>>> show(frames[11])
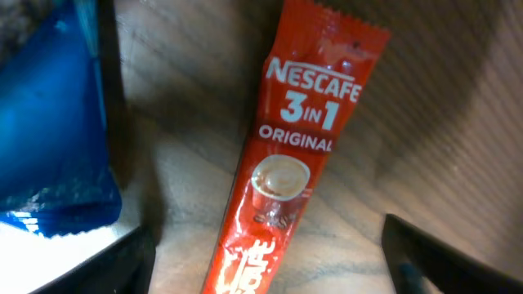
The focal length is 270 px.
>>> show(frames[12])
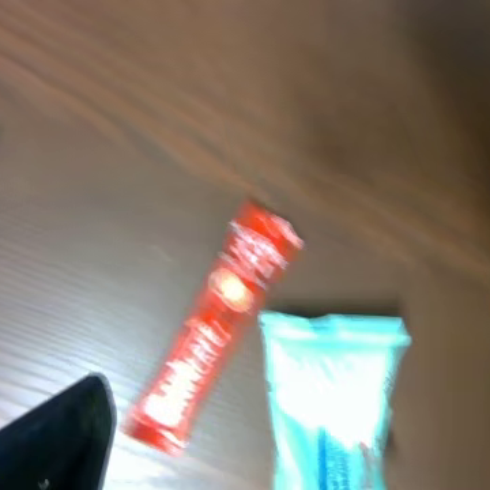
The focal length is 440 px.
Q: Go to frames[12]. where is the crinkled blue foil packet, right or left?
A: right
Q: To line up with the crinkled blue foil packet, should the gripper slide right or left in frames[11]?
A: left
